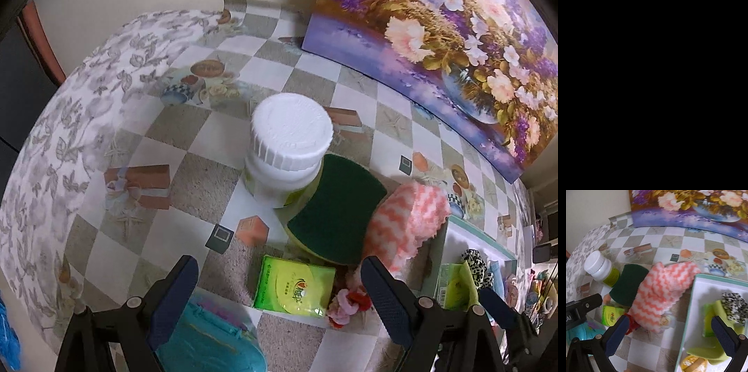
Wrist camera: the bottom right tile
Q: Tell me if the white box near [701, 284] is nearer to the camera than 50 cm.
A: Yes
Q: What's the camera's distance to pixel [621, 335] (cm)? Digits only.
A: 8.5
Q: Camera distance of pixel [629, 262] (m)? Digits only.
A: 0.276
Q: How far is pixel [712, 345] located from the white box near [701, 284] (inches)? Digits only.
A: 5.2
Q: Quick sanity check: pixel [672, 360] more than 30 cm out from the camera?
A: No
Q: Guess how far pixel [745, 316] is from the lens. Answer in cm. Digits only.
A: 11.6
